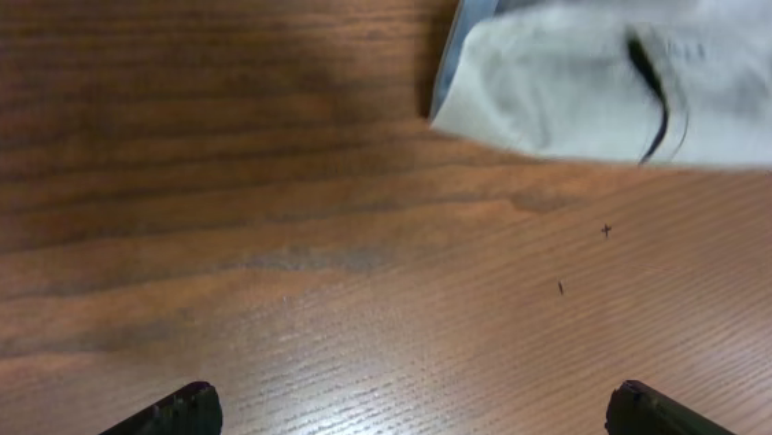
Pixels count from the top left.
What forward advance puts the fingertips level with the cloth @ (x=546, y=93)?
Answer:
About 139 mm.
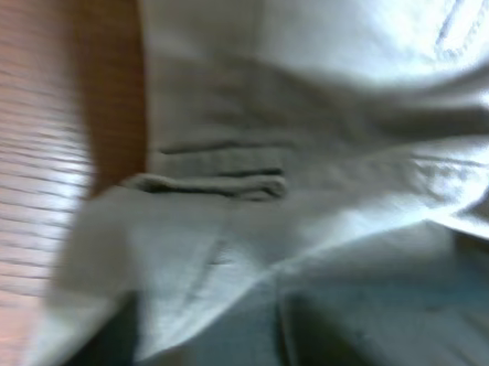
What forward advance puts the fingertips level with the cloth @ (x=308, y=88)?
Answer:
About 65 mm.
